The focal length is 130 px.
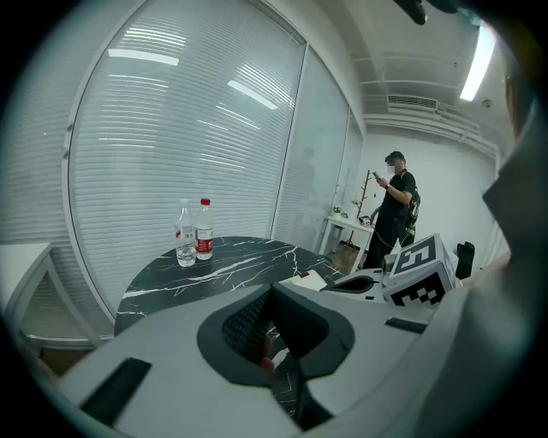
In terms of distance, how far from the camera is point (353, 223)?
1.422 meters

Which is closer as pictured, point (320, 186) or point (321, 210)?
point (320, 186)

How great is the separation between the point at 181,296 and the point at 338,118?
6.216 ft

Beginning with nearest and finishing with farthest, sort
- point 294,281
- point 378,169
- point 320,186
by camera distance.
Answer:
1. point 294,281
2. point 320,186
3. point 378,169

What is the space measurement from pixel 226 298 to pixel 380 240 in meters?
1.881

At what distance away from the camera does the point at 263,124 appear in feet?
2.093

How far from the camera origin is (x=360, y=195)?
2371 millimetres

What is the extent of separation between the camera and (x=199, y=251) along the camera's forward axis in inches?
16.72

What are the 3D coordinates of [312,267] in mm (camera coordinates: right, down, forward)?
(173, 215, 536)

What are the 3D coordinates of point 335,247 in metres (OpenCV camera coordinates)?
(1.183, 0.560, 2.313)

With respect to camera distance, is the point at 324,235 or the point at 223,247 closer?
the point at 223,247

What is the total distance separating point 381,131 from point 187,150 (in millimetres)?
3381

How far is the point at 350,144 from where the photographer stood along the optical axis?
1.582 m

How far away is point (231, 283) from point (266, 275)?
0.128 metres

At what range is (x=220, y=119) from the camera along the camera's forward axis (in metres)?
0.486

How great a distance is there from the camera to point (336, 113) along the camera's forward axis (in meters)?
1.100

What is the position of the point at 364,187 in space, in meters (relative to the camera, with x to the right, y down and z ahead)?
(1.787, -0.610, 2.206)

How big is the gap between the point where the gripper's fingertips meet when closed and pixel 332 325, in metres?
0.065

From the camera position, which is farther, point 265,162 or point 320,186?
point 320,186

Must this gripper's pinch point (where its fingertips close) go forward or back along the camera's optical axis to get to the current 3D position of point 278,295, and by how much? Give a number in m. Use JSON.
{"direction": "back", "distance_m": 0.020}

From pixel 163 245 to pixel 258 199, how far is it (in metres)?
0.574

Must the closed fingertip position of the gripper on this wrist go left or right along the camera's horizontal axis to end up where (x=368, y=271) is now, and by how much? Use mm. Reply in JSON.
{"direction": "right", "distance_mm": 159}

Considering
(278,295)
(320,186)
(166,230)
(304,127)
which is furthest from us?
(320,186)

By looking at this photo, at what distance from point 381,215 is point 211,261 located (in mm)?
1847

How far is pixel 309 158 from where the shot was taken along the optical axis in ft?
3.271

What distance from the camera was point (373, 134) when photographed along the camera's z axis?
2029 millimetres

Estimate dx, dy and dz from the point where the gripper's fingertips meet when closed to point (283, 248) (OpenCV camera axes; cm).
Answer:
(4.6, 10.6, 56.2)
